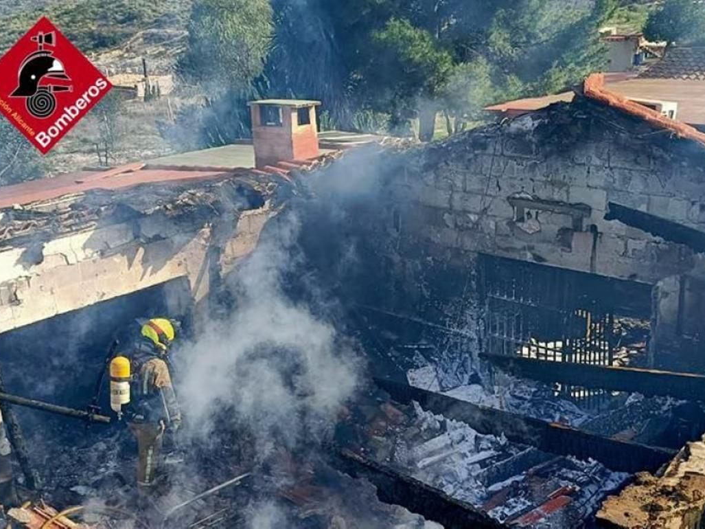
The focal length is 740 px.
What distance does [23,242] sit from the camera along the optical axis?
9.00m

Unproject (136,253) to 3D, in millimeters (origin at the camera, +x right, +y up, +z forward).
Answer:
(-2943, 145, 10177)

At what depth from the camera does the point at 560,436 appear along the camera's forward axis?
649 centimetres

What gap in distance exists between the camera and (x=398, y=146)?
37.7 feet

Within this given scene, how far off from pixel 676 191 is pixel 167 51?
52.2 meters

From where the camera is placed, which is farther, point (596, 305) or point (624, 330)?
point (624, 330)

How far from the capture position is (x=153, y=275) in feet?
34.2

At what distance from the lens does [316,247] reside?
11897mm

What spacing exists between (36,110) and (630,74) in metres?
15.9

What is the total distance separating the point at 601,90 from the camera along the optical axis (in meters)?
9.08

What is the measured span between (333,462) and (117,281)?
386 centimetres

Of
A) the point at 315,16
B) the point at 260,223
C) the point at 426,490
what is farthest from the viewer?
the point at 315,16

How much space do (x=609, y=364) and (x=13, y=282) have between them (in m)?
7.81

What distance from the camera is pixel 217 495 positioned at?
363 inches

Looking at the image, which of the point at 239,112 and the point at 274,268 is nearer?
the point at 274,268

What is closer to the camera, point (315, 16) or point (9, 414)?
point (9, 414)

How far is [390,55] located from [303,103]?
42.6ft

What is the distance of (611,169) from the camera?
909 cm

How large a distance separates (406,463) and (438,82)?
1829 cm

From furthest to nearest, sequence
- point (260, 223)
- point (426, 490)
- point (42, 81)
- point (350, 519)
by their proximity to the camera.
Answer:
1. point (42, 81)
2. point (260, 223)
3. point (350, 519)
4. point (426, 490)

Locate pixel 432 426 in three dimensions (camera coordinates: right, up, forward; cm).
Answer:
(114, -230, 1048)

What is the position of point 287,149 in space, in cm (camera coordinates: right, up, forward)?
(-110, 197, 1269)

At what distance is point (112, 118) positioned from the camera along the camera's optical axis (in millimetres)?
33993
